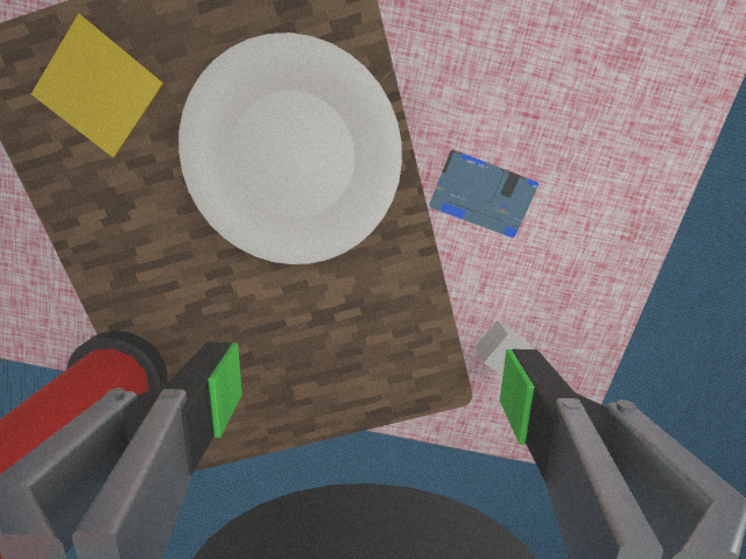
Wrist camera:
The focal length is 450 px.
Q1. Break down the path from the hand to the plate near (290,148) into its three gripper-frame parts.
A. right: 73 mm, up: 68 mm, forward: 258 mm
B. left: 73 mm, up: 68 mm, forward: 258 mm
C. left: 73 mm, down: 68 mm, forward: 258 mm
D. right: 73 mm, down: 68 mm, forward: 258 mm
A1. B. left: 73 mm, up: 68 mm, forward: 258 mm

Q2. Break down the path from the hand to the tile near (97,86) into its three gripper-frame parts.
A. left: 232 mm, down: 117 mm, forward: 260 mm
B. right: 232 mm, down: 117 mm, forward: 260 mm
C. right: 232 mm, up: 117 mm, forward: 260 mm
D. left: 232 mm, up: 117 mm, forward: 260 mm
A2. D. left: 232 mm, up: 117 mm, forward: 260 mm

Q3. Break down the path from the hand to the card near (483,193) into its three gripper-frame parts.
A. left: 97 mm, down: 29 mm, forward: 263 mm
B. left: 97 mm, up: 29 mm, forward: 263 mm
C. right: 97 mm, up: 29 mm, forward: 263 mm
D. right: 97 mm, down: 29 mm, forward: 263 mm
A3. C. right: 97 mm, up: 29 mm, forward: 263 mm

Q4. Would you say the block near (498,345) is left or right of the gripper?
A. right
B. left
A4. A. right

Q5. On which side, left or right, of the fingers is the spot at pixel (233,68)?
A. left
B. right
A5. A. left

